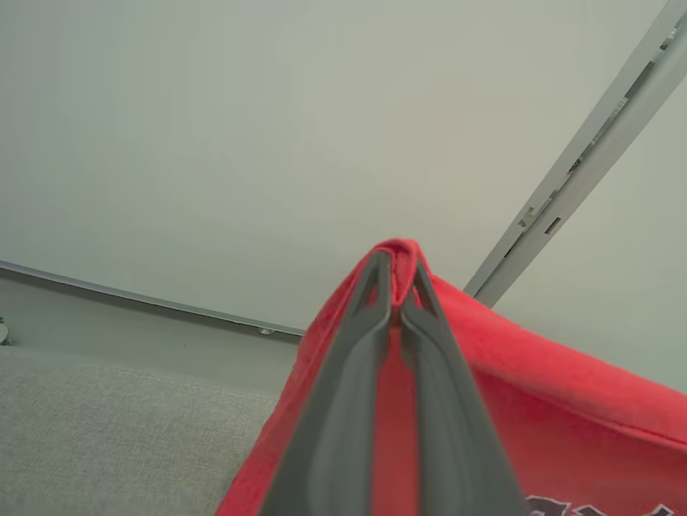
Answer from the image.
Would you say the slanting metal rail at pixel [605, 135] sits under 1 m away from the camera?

Yes

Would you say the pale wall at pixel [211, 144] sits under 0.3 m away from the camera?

No

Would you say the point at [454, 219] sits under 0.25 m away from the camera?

No

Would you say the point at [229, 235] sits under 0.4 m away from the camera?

No

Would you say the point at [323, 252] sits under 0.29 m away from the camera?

No

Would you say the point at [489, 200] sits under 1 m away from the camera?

Yes

